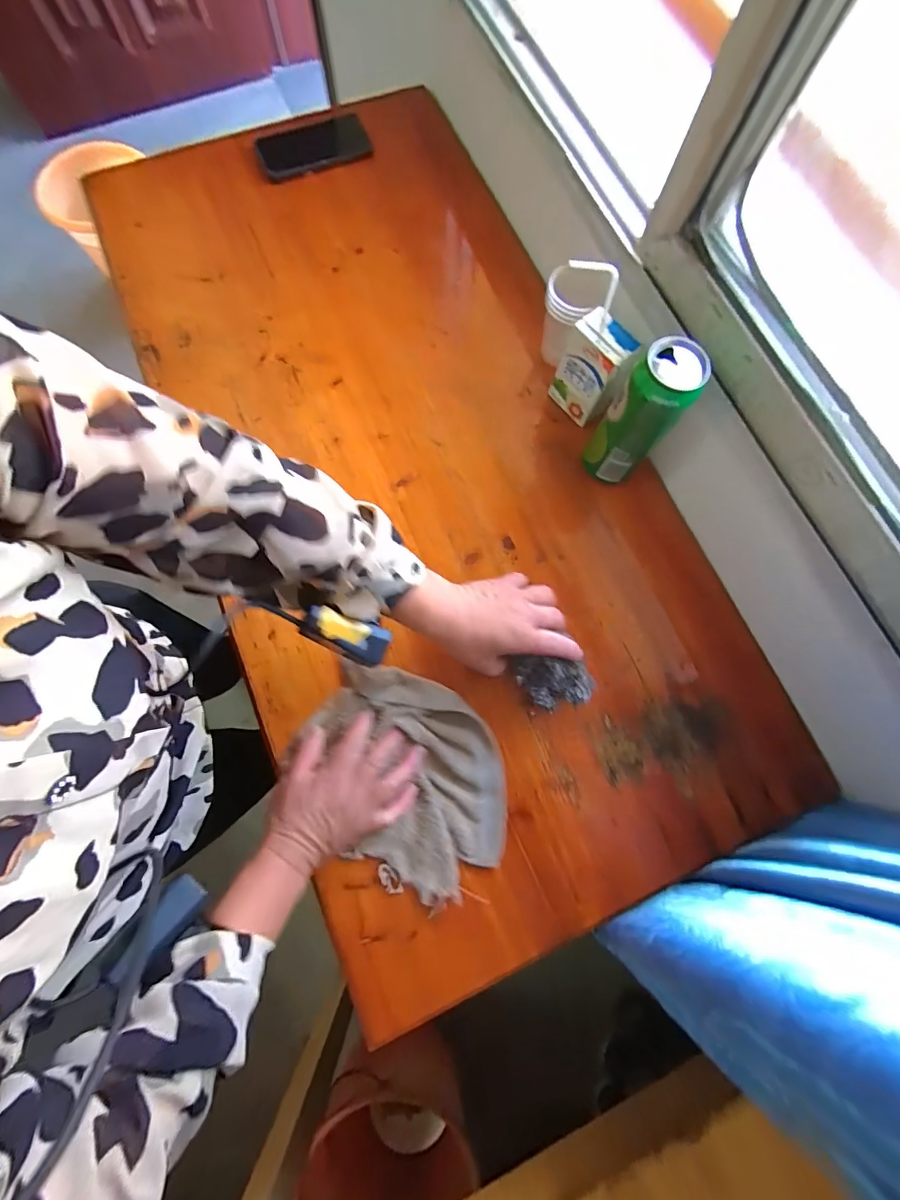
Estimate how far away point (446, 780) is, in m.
0.442
